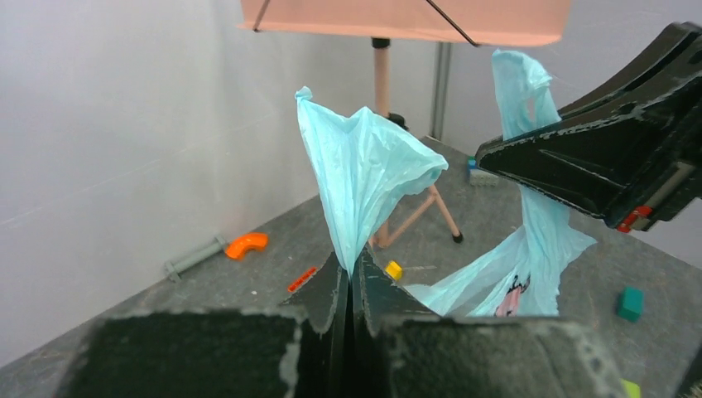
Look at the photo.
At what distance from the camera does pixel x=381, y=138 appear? About 10.2 centimetres.
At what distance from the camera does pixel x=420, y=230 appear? About 75.7 centimetres.
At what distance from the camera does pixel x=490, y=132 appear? About 91.3 centimetres.
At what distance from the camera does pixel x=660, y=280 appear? About 63.1 centimetres.
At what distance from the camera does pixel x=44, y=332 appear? About 60.2 centimetres.
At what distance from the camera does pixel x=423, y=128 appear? About 102.3 centimetres.
